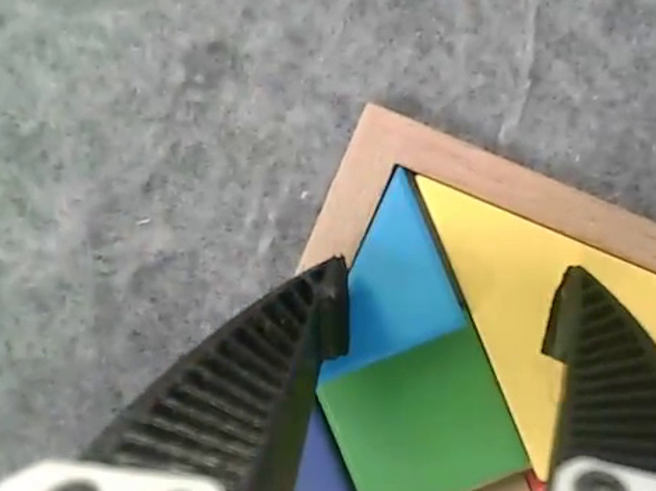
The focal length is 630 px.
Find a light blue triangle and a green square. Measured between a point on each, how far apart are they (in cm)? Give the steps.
Light blue triangle: at (402, 297), depth ~ 13.3 cm
Green square: at (420, 421), depth ~ 13.3 cm
Offset across the image ~ 2.6 cm
Depth offset = 13.3 - 13.3 = 0.0 cm
Total distance = sqrt(offset across the image**2 + depth offset**2) = sqrt(2.6**2 + 0.0**2) = 2.6 cm
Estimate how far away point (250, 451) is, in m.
0.081
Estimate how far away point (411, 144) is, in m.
0.137
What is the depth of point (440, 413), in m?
0.133
